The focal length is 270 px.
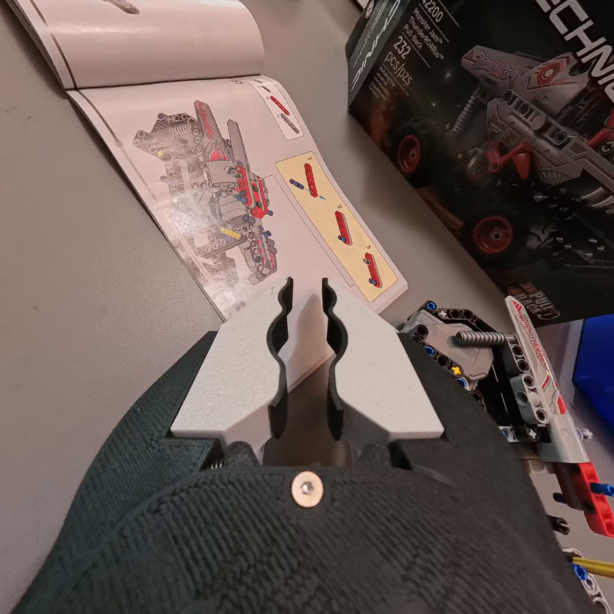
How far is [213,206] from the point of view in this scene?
0.152 meters

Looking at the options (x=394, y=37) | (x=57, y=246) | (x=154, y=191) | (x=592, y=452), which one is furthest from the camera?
(x=592, y=452)

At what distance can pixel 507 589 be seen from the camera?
3.9 cm

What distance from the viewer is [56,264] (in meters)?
0.116

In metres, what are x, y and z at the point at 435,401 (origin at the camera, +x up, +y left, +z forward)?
(-0.025, -0.034, 0.071)

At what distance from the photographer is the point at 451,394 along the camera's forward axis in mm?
72

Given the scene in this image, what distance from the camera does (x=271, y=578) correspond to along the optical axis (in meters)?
0.040

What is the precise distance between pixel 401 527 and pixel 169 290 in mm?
129

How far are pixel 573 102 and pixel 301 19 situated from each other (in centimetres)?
23.5

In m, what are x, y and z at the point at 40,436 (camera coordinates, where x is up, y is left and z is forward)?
(-0.048, 0.098, 0.099)

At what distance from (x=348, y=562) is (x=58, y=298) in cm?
13.9

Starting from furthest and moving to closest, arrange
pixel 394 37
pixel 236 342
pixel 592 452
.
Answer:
1. pixel 592 452
2. pixel 394 37
3. pixel 236 342

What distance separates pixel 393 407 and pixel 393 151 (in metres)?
0.233

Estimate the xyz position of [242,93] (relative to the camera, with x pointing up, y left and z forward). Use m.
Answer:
(0.141, 0.042, 0.174)

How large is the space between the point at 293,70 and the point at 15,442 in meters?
0.288

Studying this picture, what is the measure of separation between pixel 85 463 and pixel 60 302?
0.065 metres

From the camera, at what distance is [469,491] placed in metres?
0.053

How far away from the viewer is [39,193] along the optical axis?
0.121m

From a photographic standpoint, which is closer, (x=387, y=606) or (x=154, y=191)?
(x=387, y=606)

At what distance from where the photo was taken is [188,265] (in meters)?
0.138

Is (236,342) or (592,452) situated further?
(592,452)

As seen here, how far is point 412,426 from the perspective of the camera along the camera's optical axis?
0.065 m

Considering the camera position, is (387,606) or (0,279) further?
(0,279)
